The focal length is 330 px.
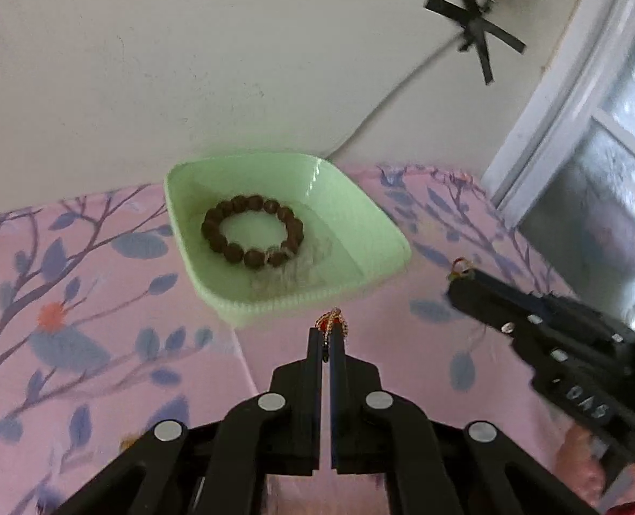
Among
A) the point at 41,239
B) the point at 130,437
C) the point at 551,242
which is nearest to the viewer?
the point at 130,437

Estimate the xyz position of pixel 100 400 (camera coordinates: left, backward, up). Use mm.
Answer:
(137, -161, -90)

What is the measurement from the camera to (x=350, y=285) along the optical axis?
0.713 ft

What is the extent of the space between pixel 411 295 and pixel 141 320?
0.235 meters

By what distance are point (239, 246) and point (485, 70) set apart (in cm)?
40.6

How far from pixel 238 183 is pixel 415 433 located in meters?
0.290

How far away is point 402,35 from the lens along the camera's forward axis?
28.1cm

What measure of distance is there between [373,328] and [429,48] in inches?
12.24

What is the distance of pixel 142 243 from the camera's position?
0.260 meters

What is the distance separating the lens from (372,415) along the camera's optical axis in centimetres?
7.3

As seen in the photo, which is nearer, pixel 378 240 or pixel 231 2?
pixel 231 2

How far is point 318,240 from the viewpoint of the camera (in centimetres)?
31.8

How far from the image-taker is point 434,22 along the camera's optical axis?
27.9 cm

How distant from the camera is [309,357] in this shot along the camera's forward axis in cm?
10.1

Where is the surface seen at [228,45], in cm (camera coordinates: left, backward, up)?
(7.4, -22.4, 17.4)

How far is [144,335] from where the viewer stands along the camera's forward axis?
0.205 metres

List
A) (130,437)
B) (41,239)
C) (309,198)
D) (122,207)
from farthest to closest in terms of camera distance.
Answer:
(309,198)
(122,207)
(41,239)
(130,437)

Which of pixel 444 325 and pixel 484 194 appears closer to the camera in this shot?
pixel 444 325

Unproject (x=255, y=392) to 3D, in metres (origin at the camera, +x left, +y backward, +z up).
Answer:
(0.041, -0.200, -0.088)

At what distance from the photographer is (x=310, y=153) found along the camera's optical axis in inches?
14.18

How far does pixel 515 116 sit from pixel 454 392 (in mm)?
508

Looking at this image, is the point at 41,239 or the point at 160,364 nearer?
the point at 160,364

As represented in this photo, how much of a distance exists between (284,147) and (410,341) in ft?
0.759
